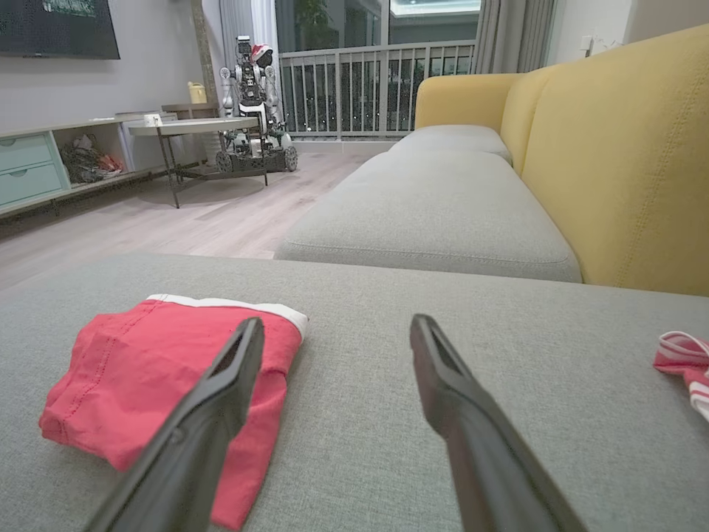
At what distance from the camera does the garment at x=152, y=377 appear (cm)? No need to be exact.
about 23 cm
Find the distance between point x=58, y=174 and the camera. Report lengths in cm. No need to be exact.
about 183 cm
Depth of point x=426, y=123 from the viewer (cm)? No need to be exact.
about 253 cm
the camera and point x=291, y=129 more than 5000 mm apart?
nope
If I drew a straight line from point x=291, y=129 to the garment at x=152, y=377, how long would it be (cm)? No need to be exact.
about 396 cm
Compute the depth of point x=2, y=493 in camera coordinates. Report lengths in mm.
about 212 mm
